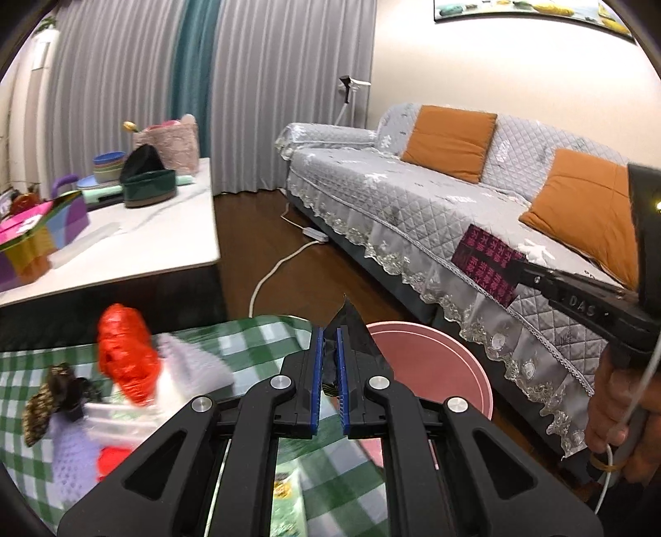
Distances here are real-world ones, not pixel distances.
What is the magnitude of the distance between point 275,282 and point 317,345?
2.859ft

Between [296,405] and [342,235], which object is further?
[342,235]

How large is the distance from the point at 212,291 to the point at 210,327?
0.055 metres

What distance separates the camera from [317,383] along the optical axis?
0.268 feet

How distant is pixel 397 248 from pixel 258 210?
1201mm

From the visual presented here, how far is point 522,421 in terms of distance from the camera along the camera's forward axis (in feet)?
1.428

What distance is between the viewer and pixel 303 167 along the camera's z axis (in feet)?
4.381

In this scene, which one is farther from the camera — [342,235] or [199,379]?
[342,235]

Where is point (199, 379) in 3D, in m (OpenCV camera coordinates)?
(-0.112, 0.094, 0.182)

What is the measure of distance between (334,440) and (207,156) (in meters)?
2.094

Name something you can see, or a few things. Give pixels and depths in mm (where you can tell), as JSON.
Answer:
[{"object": "shiny black wrapper", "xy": [351, 326]}, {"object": "pink bin", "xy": [437, 364], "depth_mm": 389}]

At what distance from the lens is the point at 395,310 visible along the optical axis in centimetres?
86.3

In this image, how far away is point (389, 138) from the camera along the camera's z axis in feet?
5.252

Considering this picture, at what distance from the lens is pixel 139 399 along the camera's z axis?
0.482ft

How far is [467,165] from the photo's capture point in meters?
1.019

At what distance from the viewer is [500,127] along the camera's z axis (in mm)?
905

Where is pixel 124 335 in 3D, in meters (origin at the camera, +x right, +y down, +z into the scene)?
(-0.200, 0.064, 0.181)

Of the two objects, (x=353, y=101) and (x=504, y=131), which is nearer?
(x=504, y=131)
